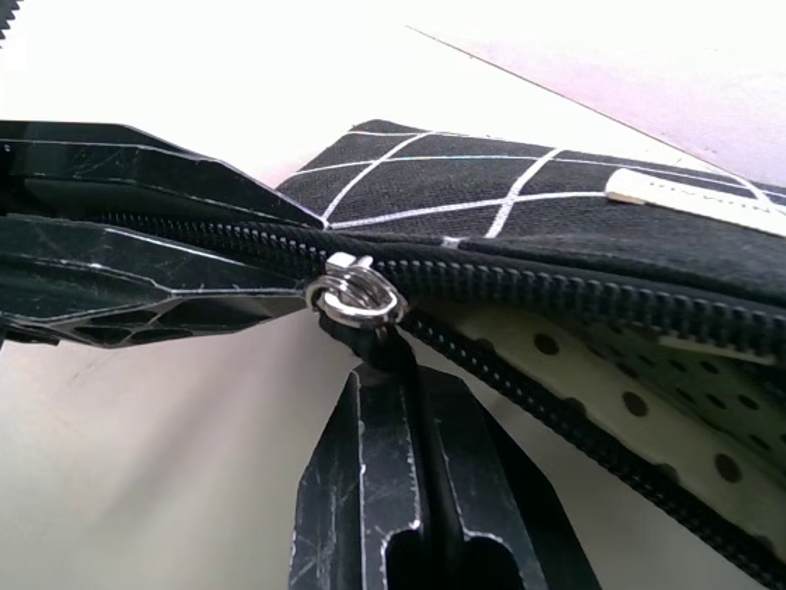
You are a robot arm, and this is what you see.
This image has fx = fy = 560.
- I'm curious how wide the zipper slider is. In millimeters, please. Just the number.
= 12
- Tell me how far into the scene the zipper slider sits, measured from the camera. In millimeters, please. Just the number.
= 75
